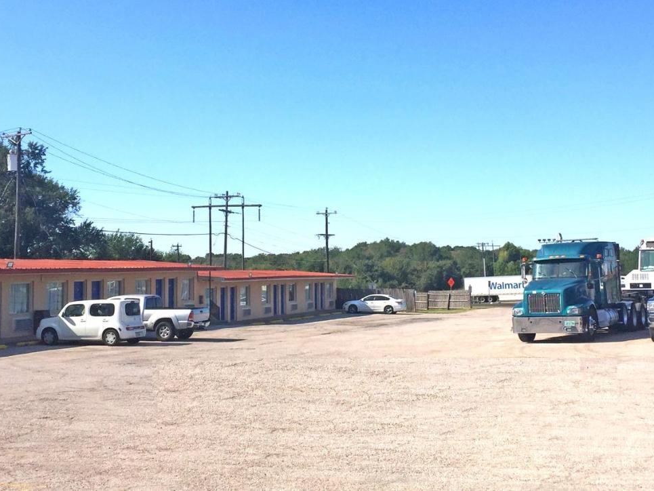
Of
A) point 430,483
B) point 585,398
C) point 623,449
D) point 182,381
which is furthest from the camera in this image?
point 182,381

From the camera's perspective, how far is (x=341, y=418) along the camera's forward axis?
11.6 meters

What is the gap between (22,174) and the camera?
2491 inches

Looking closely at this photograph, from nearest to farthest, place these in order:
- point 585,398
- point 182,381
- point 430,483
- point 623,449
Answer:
point 430,483 < point 623,449 < point 585,398 < point 182,381

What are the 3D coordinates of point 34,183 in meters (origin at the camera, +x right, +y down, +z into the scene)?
(-25.45, -5.40, 63.33)

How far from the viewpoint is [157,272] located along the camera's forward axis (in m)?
35.7

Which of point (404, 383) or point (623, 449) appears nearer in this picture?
point (623, 449)

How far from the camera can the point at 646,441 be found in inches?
377

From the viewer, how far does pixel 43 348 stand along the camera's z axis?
25.1m

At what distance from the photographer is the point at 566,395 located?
43.5 ft

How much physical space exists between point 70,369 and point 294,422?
29.8ft

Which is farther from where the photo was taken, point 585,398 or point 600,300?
point 600,300

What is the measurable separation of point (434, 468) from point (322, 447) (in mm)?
1724

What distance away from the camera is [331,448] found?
31.2ft

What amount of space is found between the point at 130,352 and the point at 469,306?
4761cm

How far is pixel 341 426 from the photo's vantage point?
11.0 meters

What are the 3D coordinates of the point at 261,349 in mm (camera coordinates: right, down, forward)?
(-2148, 3400, 23822)

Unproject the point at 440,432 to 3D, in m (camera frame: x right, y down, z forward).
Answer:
(1.62, 2.66, 10.42)

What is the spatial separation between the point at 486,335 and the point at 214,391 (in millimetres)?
16844

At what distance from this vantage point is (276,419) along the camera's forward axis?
11.5 m

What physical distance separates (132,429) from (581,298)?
17.1 m

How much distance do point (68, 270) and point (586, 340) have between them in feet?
64.6
